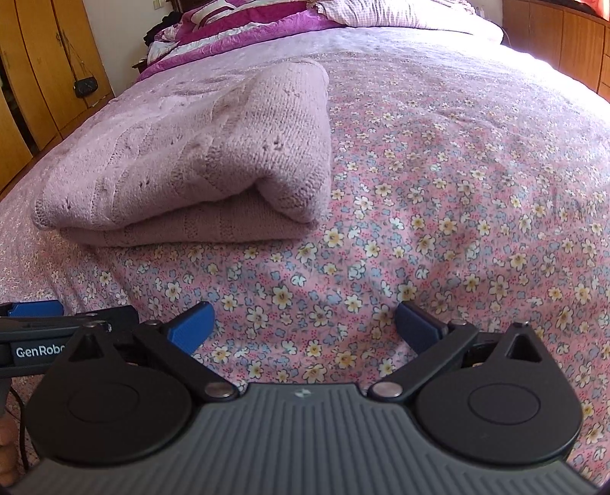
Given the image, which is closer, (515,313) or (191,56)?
(515,313)

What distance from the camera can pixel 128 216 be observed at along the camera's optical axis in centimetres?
16.0

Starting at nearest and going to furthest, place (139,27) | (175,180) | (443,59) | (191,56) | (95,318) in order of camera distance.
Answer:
(95,318), (175,180), (443,59), (191,56), (139,27)

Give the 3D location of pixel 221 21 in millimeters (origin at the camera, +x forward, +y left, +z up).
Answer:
(1321, 503, 1334)

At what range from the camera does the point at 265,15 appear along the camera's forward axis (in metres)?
1.260

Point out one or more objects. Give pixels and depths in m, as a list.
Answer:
- checked pillow [400, 11]: 0.909 m
- sweater [198, 160]: 0.141 m
- purple quilt [244, 35]: 1.019 m

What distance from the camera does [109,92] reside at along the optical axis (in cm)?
199.7

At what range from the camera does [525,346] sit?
2.59 inches

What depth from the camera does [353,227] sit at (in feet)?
0.576

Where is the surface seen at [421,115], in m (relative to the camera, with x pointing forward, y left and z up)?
(0.227, -0.108, 0.112)

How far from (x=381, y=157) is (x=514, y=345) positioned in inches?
6.33

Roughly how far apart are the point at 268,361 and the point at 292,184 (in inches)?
4.10

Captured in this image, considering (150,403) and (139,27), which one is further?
(139,27)

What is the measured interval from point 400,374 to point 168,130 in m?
0.213

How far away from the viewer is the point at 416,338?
0.356 feet

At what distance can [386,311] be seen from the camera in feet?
0.532

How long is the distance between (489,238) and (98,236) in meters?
0.276

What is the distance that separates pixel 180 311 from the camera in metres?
0.176
